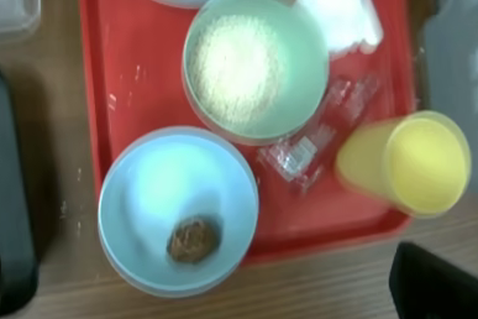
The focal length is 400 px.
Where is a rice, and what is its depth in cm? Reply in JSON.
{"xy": [236, 71], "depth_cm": 33.9}
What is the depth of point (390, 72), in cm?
39.0
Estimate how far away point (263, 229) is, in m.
0.356
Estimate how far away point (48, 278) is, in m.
0.319
